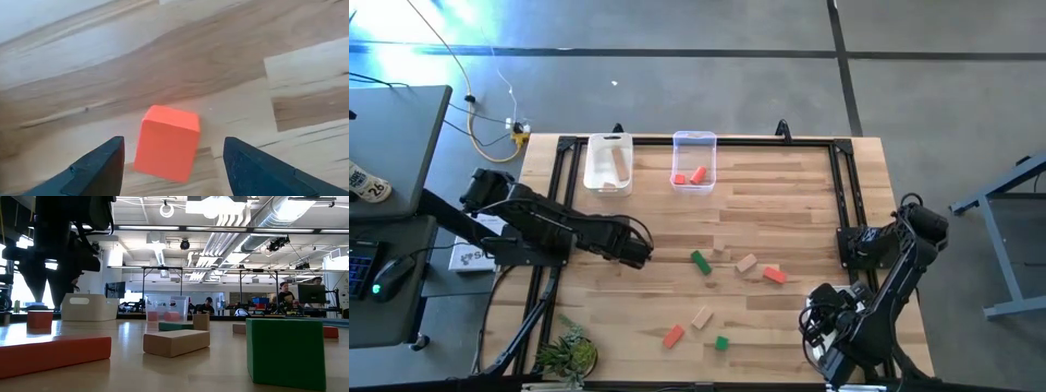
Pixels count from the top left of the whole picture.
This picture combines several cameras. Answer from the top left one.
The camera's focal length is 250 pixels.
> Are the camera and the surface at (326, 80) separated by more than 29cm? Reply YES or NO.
NO
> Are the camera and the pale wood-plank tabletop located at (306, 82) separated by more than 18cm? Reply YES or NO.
NO
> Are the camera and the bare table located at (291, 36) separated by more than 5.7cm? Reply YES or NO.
YES
